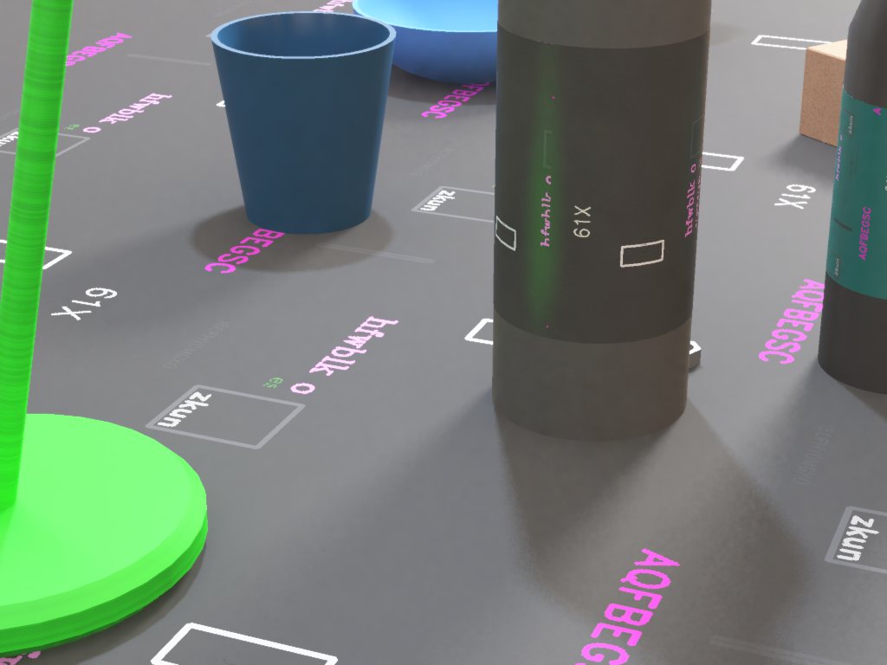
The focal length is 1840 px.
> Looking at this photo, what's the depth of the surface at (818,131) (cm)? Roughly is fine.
102
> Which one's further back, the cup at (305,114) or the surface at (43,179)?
cup at (305,114)
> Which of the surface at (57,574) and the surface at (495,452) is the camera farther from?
surface at (495,452)
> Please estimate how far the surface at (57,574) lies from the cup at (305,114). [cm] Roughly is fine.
34
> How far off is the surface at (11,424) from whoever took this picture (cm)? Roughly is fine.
59
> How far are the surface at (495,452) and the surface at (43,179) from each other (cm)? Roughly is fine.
21
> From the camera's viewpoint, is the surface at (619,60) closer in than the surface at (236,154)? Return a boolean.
true
